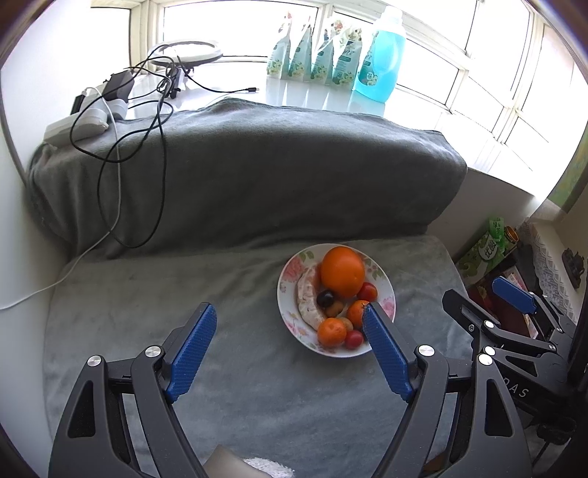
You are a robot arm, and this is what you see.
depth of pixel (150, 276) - 12.2 in
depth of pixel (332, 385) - 10.1 in
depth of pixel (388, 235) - 17.6 in
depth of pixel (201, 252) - 14.6 in
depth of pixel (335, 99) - 17.2 in
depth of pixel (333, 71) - 20.3 in
